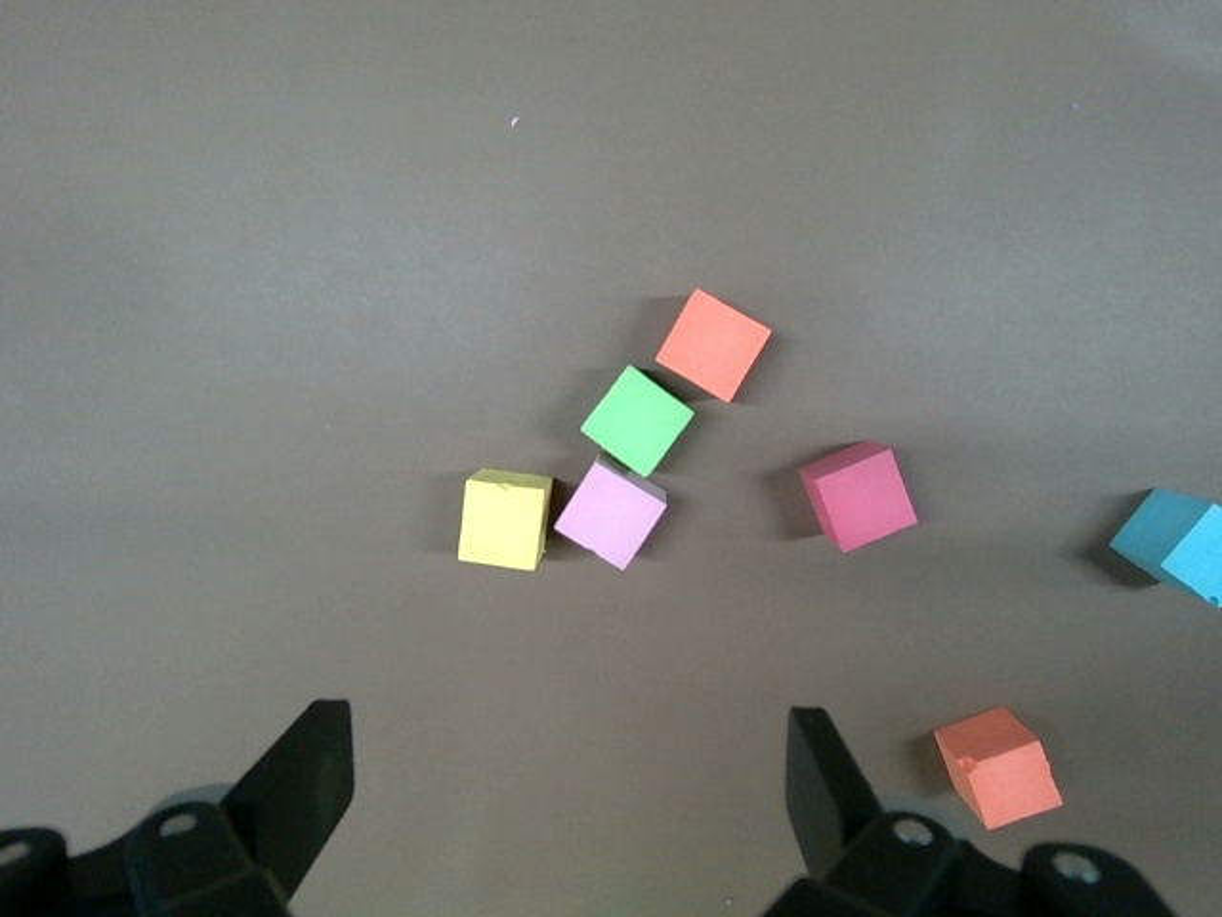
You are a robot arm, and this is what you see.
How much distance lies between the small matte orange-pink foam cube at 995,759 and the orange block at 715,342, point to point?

Roughly 39.4 centimeters.

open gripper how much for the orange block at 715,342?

Around 6.0 centimeters across.

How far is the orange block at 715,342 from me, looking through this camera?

Estimated at 52.9 centimeters.

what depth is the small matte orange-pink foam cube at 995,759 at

Its depth is about 57.6 centimeters.

